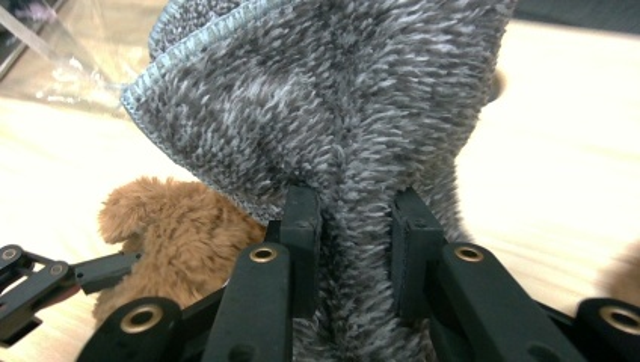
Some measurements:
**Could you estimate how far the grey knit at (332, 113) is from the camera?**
8.7 cm

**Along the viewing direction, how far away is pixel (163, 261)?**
15.9 cm

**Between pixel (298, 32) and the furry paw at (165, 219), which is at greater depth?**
the furry paw at (165, 219)

